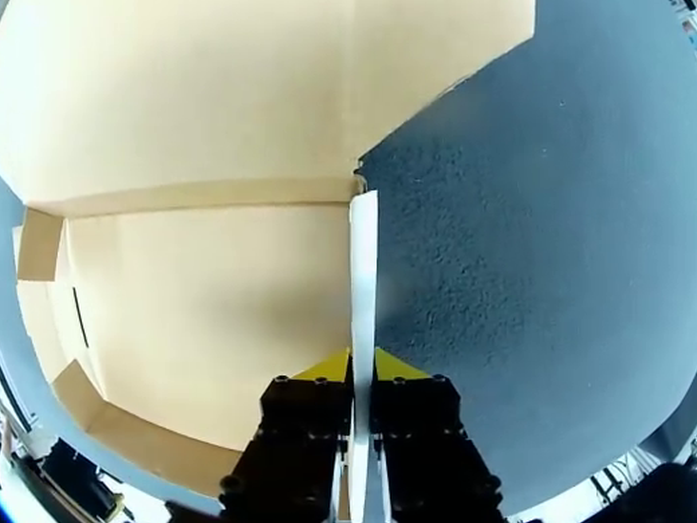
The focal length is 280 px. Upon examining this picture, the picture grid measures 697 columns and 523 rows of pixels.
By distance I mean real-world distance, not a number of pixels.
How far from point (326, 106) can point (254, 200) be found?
1.75 inches

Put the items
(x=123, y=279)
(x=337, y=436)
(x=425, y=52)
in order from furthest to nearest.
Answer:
(x=123, y=279)
(x=425, y=52)
(x=337, y=436)

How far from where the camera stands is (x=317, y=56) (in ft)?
0.29

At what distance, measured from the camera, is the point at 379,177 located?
10.2cm

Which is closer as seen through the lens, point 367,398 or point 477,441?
point 367,398

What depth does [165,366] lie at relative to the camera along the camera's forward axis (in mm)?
117

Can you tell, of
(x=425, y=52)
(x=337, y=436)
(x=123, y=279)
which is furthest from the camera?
(x=123, y=279)

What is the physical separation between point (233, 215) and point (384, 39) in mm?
92

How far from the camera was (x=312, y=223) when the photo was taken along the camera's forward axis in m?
0.10

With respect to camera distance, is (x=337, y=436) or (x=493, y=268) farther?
(x=493, y=268)

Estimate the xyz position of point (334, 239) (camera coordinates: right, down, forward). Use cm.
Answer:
(-0.5, -0.8, 10.3)

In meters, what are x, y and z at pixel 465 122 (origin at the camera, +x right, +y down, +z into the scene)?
(0.046, -0.056, 0.096)

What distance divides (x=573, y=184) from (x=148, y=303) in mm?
210

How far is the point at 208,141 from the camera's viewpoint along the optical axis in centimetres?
9.4

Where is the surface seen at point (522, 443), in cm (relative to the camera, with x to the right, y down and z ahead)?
(10.7, 11.6, 12.5)

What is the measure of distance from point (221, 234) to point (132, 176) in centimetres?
5.8

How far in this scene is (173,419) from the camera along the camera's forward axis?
0.403 ft

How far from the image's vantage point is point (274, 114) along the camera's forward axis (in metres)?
0.09

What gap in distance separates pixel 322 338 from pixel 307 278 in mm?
25

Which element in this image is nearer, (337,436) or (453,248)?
(337,436)

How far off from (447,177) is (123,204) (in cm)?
14.5

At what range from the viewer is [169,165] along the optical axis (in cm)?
9.6

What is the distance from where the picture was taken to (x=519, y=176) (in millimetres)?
99
